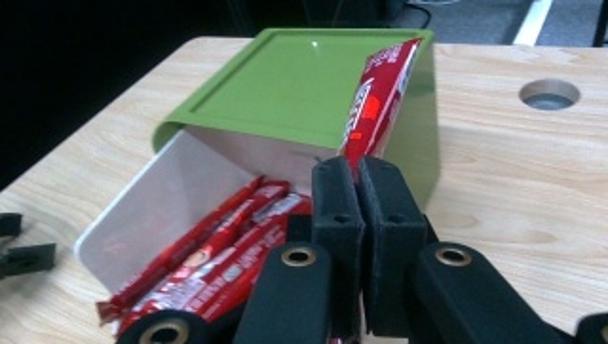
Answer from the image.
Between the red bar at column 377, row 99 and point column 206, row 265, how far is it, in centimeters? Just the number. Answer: 14.4
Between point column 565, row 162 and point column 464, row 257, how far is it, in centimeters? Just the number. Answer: 30.6
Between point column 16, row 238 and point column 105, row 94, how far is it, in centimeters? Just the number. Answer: 72.0
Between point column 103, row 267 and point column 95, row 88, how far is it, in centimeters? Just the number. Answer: 93.9
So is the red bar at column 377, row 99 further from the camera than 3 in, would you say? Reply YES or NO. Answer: YES
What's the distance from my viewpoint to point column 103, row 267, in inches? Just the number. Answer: 9.5
